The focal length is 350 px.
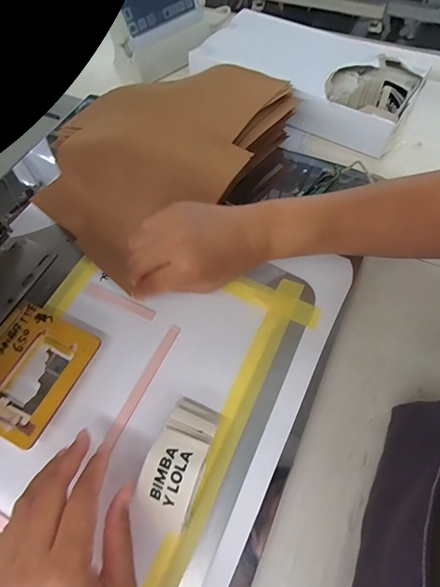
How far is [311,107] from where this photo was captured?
1.507 ft

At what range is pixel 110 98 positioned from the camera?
1.576 feet

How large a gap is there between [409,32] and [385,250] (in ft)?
8.50

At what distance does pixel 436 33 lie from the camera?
209.4cm

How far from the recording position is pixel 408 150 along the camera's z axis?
0.48 meters

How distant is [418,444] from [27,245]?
15.18 inches

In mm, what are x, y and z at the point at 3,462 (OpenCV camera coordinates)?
(-183, 142, 294)

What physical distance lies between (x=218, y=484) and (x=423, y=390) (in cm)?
20.6

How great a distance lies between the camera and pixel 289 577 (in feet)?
0.87

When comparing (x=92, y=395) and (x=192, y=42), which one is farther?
(x=192, y=42)

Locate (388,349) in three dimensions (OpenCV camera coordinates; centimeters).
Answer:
(16.7, 5.5, 34.5)

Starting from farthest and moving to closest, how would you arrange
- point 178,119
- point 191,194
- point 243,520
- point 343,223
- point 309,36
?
point 309,36
point 178,119
point 191,194
point 343,223
point 243,520

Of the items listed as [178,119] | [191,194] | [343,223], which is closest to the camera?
[343,223]

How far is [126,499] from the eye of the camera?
24.4 cm

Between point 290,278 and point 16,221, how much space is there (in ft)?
1.08

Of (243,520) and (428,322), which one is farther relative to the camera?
(428,322)

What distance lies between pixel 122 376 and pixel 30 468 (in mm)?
101

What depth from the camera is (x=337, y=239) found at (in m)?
0.32

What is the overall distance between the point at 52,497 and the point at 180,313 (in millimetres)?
183

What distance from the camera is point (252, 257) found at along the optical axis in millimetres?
313

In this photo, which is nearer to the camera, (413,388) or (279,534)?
(279,534)

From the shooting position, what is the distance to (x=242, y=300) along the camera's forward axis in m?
0.35

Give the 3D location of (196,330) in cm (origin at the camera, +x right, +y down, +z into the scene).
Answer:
(-2.3, 3.7, 34.3)
